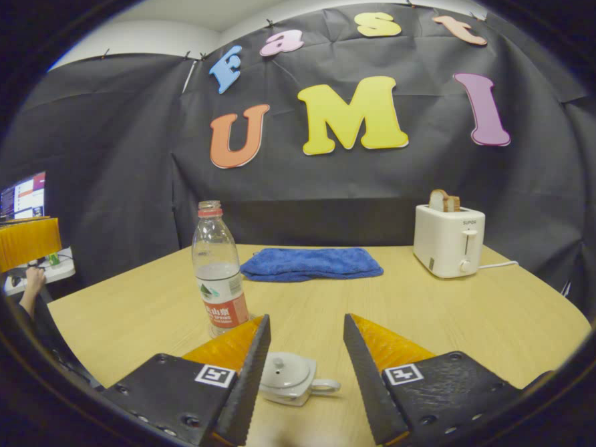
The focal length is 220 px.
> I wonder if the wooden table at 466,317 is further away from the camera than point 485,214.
no
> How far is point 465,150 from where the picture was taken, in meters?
0.522
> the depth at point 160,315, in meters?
0.347
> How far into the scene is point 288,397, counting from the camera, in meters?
0.137
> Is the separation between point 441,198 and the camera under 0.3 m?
no
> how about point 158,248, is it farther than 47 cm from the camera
yes
